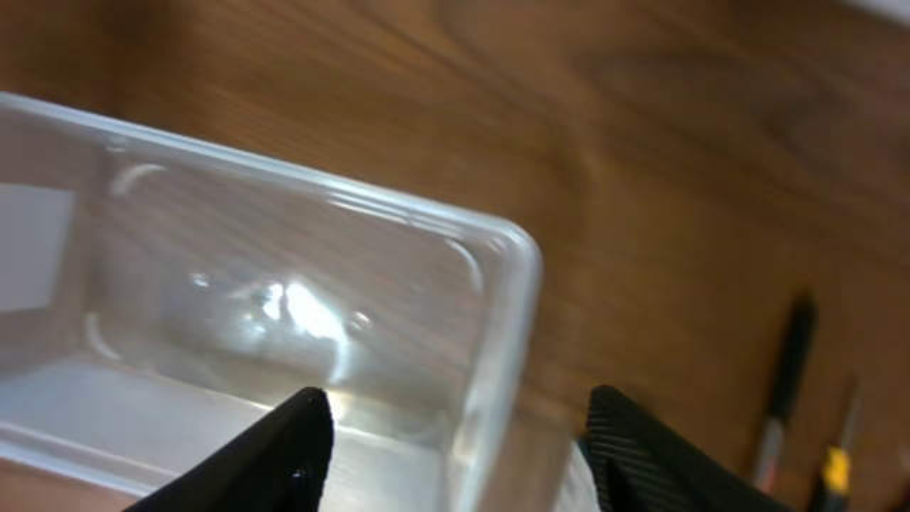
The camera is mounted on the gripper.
direction to move the container located at 225,278 to reach the screwdriver located at 832,485, left or right: right
the on-screen vertical direction for getting the screwdriver located at 832,485 to the container located at 225,278 is up
